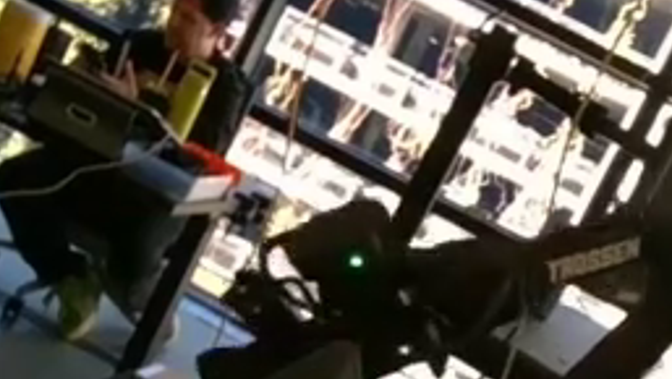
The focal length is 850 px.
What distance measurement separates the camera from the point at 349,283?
60.1 cm

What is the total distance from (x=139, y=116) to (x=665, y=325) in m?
1.836

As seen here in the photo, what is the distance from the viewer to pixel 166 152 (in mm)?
2391

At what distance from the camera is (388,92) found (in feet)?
11.881

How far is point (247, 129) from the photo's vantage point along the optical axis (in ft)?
12.483

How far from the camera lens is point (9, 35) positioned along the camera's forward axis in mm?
2603

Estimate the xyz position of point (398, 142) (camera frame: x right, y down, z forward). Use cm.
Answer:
(27.4, -19.6, 360.1)

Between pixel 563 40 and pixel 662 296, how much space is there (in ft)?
9.669

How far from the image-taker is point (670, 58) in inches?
131.85

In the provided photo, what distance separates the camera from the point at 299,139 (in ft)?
12.251

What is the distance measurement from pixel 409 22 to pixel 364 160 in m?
0.611

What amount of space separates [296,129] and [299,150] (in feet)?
0.295

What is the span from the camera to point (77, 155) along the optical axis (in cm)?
232.3

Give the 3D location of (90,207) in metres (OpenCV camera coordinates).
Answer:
(-0.704, 0.059, 2.676)

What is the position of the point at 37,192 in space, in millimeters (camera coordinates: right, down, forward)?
(-801, 13, 2533)

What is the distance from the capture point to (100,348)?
3193mm

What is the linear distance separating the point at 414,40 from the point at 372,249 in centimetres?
307.6
